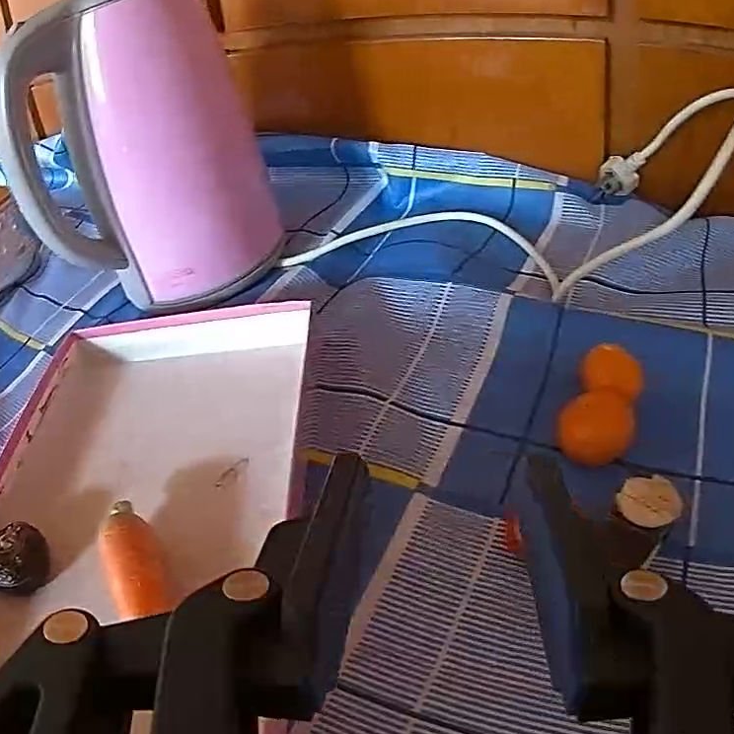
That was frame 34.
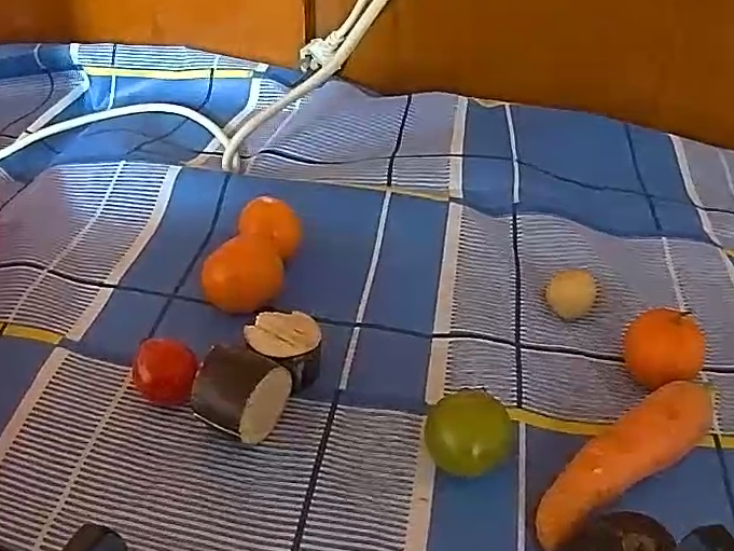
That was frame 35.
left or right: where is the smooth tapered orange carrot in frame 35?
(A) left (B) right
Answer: (B)
